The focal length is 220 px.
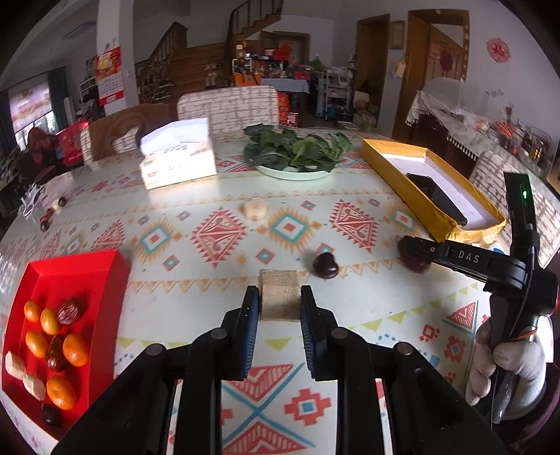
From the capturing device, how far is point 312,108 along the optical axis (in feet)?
11.543

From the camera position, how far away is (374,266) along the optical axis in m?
0.235

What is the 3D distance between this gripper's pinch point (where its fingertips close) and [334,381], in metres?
0.099

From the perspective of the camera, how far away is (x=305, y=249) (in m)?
0.253

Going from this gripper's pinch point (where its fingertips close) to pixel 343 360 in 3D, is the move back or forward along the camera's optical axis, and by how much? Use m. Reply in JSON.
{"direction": "back", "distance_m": 0.066}

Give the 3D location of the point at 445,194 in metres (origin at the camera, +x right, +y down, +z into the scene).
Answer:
(0.342, -0.087, 0.342)

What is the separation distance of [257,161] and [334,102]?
3.801 metres

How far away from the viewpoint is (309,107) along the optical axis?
138.86 inches

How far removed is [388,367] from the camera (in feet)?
0.206

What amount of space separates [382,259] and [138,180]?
474 mm

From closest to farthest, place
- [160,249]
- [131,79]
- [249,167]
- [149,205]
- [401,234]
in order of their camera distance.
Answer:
[160,249]
[401,234]
[149,205]
[249,167]
[131,79]

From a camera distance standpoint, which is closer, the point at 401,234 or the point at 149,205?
the point at 401,234

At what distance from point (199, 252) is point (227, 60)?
9.868 ft

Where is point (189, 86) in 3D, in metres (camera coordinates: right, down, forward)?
(-1.448, -2.417, 2.655)

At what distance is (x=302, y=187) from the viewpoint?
0.352 m

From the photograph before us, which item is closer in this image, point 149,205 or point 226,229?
point 226,229

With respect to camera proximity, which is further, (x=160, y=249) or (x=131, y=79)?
(x=131, y=79)

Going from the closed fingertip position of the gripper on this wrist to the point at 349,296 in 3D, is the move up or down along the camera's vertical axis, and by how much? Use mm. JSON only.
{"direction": "down", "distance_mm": 27}

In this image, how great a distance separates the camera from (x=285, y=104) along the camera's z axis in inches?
74.87

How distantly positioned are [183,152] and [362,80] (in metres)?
3.869

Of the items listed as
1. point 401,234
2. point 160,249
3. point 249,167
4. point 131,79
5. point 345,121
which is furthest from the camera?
point 345,121

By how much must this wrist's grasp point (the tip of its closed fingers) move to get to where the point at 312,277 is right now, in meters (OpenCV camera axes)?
(0.035, 0.009, 0.093)

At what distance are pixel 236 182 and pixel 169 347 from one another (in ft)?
0.925

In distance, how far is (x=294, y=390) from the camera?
141 millimetres

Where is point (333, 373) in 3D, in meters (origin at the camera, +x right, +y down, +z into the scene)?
(0.021, 0.052, 0.068)

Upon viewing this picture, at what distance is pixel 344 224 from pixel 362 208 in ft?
0.182

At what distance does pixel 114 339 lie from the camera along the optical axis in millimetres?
152
